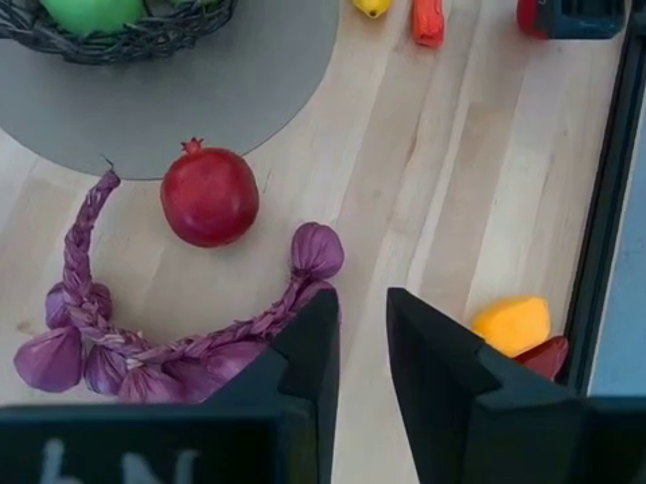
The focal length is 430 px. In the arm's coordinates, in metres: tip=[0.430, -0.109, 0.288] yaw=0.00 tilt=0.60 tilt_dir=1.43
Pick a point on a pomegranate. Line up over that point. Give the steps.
Pomegranate: at (207, 194)
Spot straight below the gripper: (301, 334)
Gap right in the picture ~ -0.077 m
Gap up in the picture ~ 0.104 m
Picture right, in the arm's axes = (cos(yaw), sin(yaw)) = (cos(0.00), sin(0.00)) = (1.000, 0.000)
Picture up, in the arm's axes = (-sin(yaw), cos(yaw)) = (0.000, 1.000)
Move = gap right * picture right + gap up * picture up = -0.077 * (1.000, 0.000) + 0.104 * (0.000, 1.000) = (-0.077, 0.104) m
New position = tip + move = (0.430, -0.109) + (-0.077, 0.104) = (0.353, -0.005) m
Length of the move = sqrt((-0.077)**2 + 0.104**2) = 0.129 m
Already lined up (within 0.02 m)? 0.129 >= 0.02, so no
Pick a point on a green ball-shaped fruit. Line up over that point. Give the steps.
Green ball-shaped fruit: at (80, 22)
Spot straight below the gripper: (301, 334)
Gap right in the picture ~ -0.192 m
Gap up in the picture ~ 0.251 m
Picture right, in the arm's axes = (cos(yaw), sin(yaw)) = (cos(0.00), sin(0.00)) = (1.000, 0.000)
Picture up, in the arm's axes = (-sin(yaw), cos(yaw)) = (0.000, 1.000)
Move = gap right * picture right + gap up * picture up = -0.192 * (1.000, 0.000) + 0.251 * (0.000, 1.000) = (-0.192, 0.251) m
New position = tip + move = (0.430, -0.109) + (-0.192, 0.251) = (0.238, 0.142) m
Length of the move = sqrt((-0.192)**2 + 0.251**2) = 0.316 m
Already lined up (within 0.02 m)? 0.316 >= 0.02, so no
